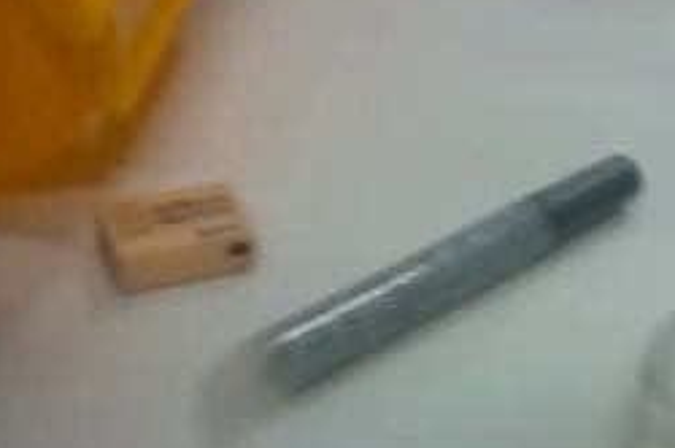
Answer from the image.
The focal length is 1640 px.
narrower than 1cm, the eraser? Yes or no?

no

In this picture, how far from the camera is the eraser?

approx. 36.6cm

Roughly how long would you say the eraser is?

approx. 3.3cm

